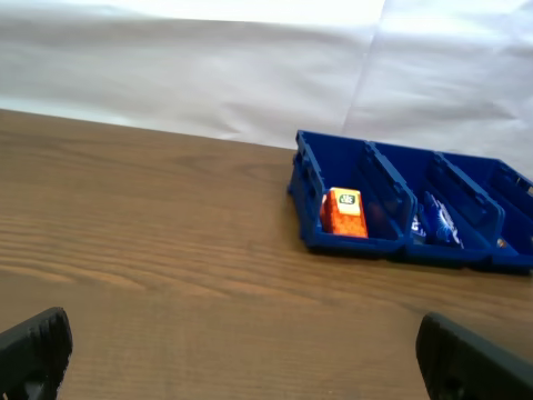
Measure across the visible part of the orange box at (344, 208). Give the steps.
True size ~ 5.3 cm
Endpoints: (344, 189), (344, 235)
Size in pixels = 235 - 189 = 46 px
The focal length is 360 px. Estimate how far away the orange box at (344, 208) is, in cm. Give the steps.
Depth = focal length * true size / size in pixels = 360 * 5.3 / 46 = 41.5 cm
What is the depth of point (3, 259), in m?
0.32
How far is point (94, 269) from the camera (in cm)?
32.8
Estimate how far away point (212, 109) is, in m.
0.58
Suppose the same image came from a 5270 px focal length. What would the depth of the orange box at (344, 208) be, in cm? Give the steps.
Depth = focal length * true size / size in pixels = 5270 * 5.3 / 46 = 607.2 cm
